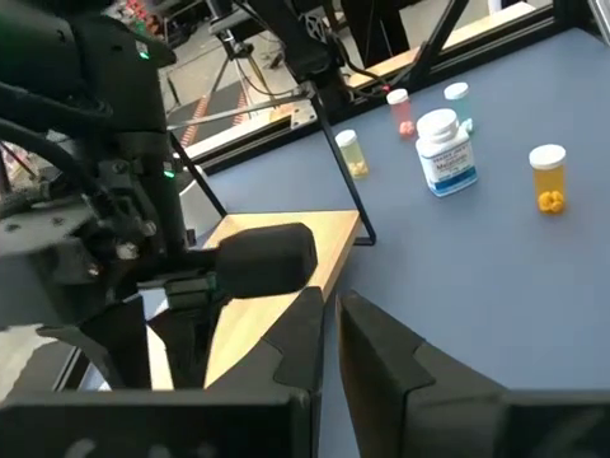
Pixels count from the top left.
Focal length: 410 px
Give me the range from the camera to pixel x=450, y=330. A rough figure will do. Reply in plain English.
The depth is 342 mm.
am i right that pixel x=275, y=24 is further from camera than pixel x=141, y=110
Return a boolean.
True
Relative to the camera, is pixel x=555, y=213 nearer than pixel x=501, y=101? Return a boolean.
True
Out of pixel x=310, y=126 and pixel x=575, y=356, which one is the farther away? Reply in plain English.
Pixel x=310, y=126 is further.
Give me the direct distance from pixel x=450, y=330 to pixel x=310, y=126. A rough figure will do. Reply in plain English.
I get 464 mm.
